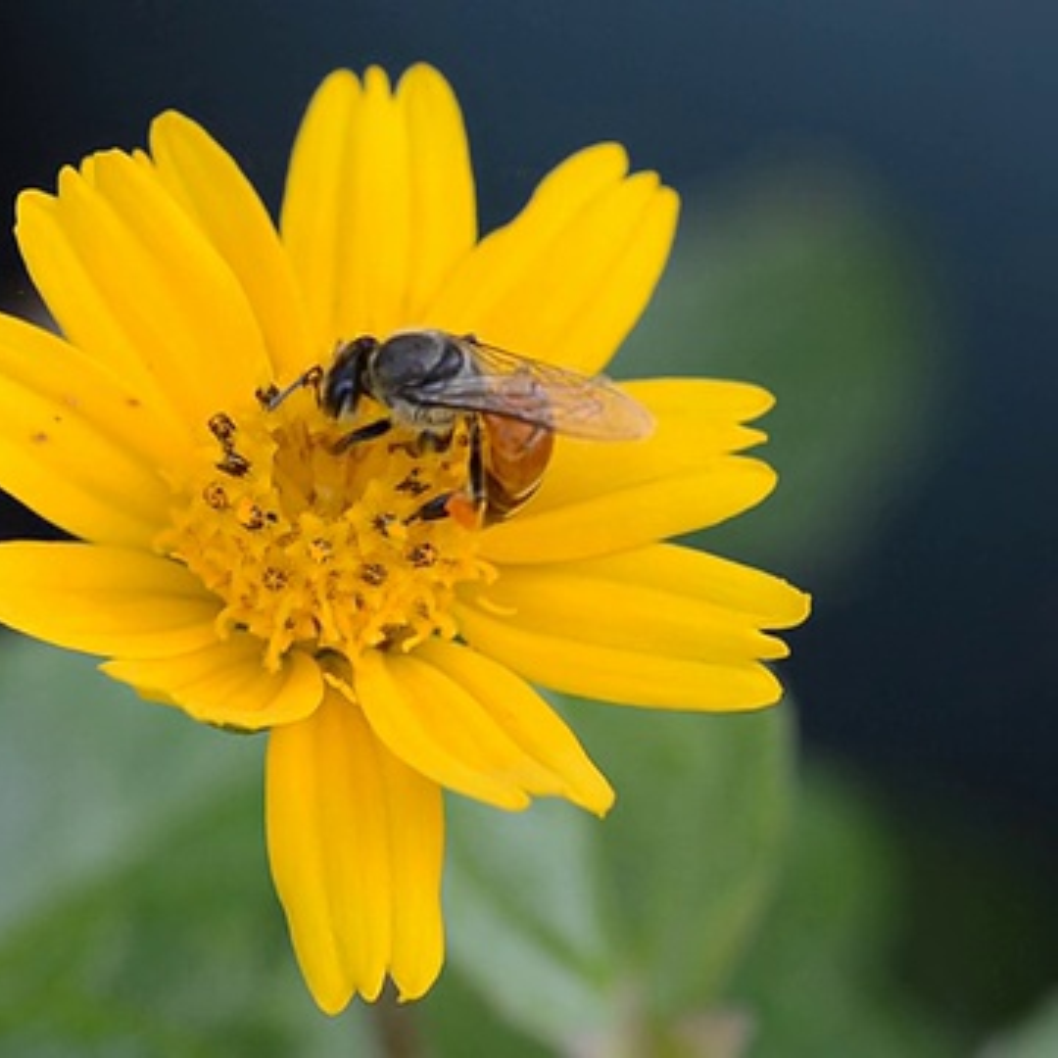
the yellow flower at pixel (333, 524) to the bee at pixel (468, 409) dist (millimetres): 8
length estimate for the bee at pixel (468, 409) (millimetres): 10
the bee at pixel (468, 409) breadth (millimetres): 5
the yellow flower at pixel (333, 524) span across (millimetres): 22
Distance (the yellow petal at pixel (618, 668), the flower disc florets at pixel (324, 533)) (millimetres): 11
